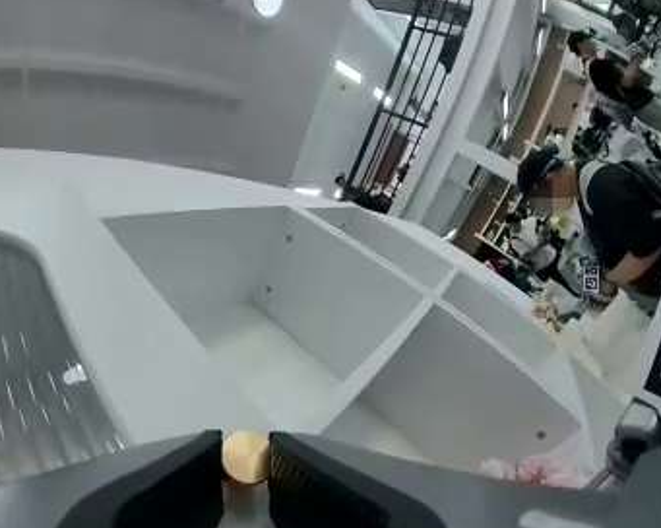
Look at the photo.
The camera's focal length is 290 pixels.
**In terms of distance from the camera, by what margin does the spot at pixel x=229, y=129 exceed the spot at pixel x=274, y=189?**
9.6 ft

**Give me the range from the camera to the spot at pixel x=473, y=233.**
23.5 ft

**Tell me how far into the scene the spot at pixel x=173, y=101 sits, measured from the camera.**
11.8 ft

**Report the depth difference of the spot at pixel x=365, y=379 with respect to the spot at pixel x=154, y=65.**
-9.3 ft

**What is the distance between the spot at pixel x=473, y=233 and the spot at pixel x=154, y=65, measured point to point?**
23.6 ft

